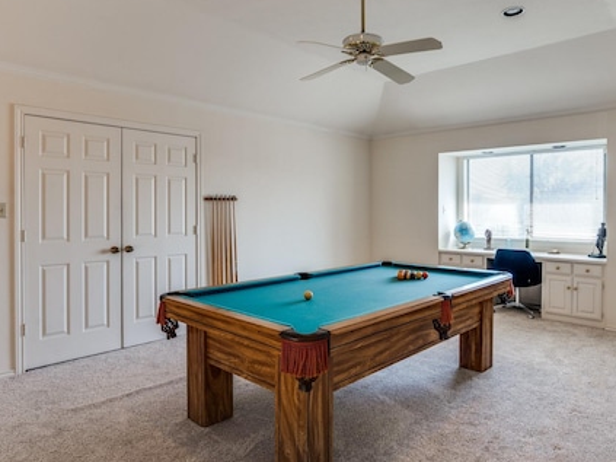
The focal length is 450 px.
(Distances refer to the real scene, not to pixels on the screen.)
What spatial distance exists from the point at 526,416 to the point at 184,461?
2065mm

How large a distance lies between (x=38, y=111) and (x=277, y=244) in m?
2.83

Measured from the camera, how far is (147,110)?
14.6ft

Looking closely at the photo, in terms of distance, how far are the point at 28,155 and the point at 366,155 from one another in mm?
4451

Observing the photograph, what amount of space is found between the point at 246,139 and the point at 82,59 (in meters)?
1.89

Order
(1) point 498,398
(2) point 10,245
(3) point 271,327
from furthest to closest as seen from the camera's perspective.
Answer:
(2) point 10,245 → (1) point 498,398 → (3) point 271,327

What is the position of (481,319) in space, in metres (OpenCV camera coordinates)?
(1.40, 0.71, 3.52)

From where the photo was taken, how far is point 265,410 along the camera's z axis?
9.83 ft

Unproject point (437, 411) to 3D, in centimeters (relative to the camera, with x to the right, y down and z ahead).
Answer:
(85, 117, 289)

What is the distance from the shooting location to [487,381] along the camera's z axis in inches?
133

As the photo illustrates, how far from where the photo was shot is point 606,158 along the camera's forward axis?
4.80m

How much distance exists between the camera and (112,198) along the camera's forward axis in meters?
4.25

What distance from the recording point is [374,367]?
8.05ft

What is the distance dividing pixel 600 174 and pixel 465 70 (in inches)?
85.2

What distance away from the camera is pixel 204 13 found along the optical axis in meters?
3.63

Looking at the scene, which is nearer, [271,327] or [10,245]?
[271,327]

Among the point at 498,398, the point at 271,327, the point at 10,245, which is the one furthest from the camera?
the point at 10,245

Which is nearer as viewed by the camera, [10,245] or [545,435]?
[545,435]

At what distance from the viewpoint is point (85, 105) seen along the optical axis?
13.4ft

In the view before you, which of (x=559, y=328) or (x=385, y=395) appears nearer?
(x=385, y=395)

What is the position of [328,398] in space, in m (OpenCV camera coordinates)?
(0.11, 0.83, 2.23)

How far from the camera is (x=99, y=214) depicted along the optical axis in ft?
13.7

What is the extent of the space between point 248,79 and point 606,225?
165 inches
